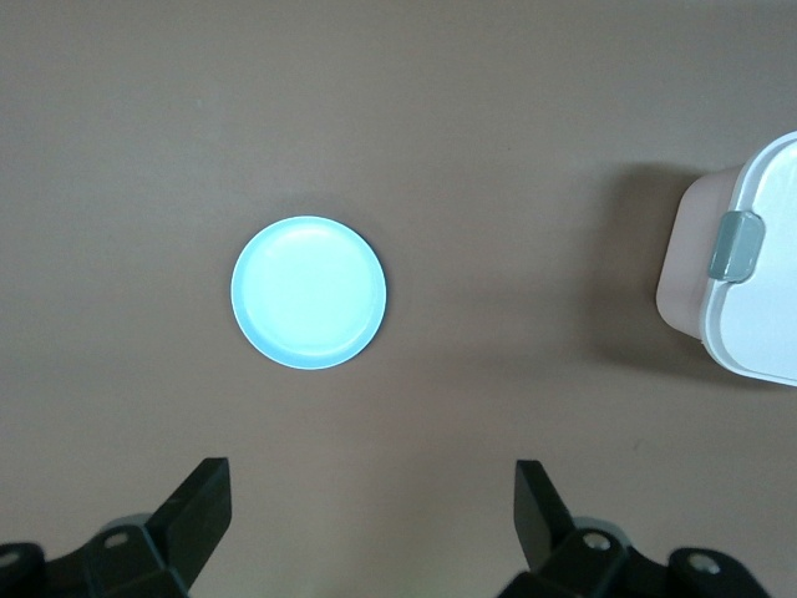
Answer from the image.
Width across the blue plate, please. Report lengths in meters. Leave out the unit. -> 0.186
